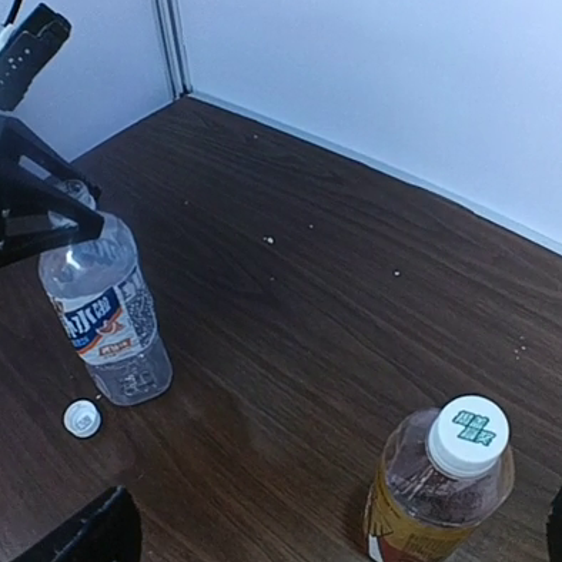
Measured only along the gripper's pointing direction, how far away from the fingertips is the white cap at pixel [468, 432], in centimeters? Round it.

7 cm.

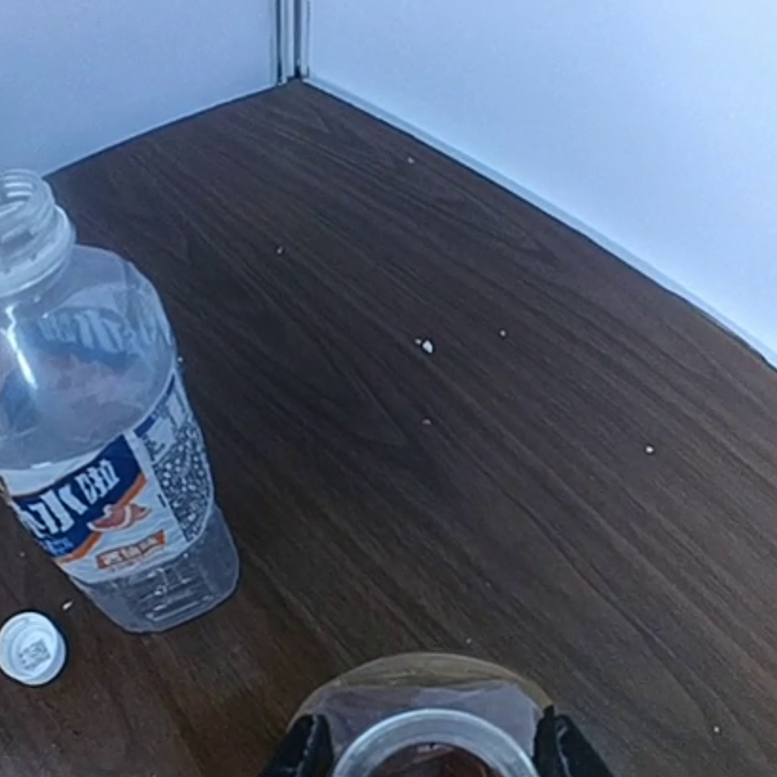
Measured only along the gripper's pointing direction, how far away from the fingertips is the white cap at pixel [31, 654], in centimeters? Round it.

10 cm.

